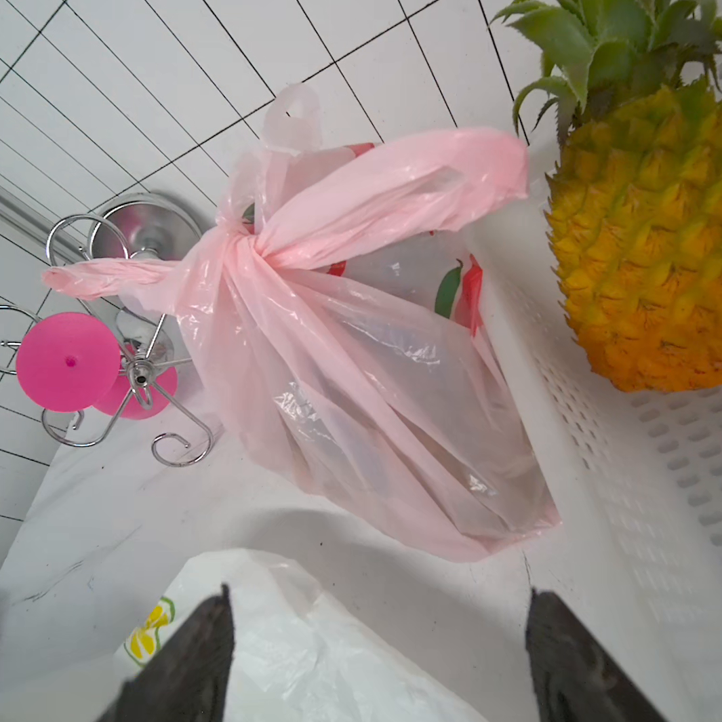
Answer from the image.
**Question:** Should the operator aim the camera further left or right to frame the yellow pineapple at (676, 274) in the middle?
[1] left
[2] right
**Answer:** [2] right

**Question:** If the gripper swept sideways toward the yellow pineapple, which of its sides, left or right, would the gripper reach last, as seen from the camera?
[1] left
[2] right
**Answer:** [2] right

